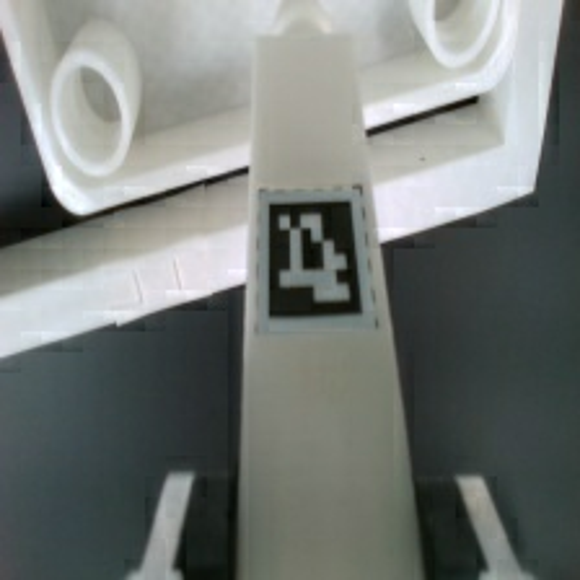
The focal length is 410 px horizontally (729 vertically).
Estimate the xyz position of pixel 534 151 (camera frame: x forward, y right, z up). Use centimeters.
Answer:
(20.7, 12.1, 3.8)

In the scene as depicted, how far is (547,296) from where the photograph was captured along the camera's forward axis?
0.904ft

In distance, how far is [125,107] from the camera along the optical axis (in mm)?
179

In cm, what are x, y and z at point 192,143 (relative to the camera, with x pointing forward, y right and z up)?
(19.8, -4.9, 3.9)

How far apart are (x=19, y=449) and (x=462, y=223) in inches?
11.83

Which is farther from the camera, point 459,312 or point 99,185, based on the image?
point 459,312

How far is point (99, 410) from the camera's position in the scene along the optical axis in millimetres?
272

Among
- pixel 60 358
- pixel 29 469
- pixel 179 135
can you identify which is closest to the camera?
pixel 179 135

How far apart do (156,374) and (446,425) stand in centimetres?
21.1

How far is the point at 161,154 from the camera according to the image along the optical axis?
197 millimetres

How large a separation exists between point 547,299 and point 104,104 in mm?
279

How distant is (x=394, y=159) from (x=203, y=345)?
13.5 cm

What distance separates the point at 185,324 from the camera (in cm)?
25.5

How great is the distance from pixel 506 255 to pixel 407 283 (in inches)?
2.48

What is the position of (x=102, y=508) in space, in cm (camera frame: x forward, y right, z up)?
(30.4, -14.2, -9.3)

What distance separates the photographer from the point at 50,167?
0.600ft

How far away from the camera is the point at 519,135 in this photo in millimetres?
203

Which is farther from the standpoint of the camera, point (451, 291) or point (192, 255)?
point (451, 291)

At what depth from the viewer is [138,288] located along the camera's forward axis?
21.1cm

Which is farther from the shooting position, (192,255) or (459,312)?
(459,312)

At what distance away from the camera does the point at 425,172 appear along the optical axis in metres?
0.204

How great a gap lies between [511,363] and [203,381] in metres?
0.217

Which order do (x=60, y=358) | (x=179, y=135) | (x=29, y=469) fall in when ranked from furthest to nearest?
(x=29, y=469) → (x=60, y=358) → (x=179, y=135)
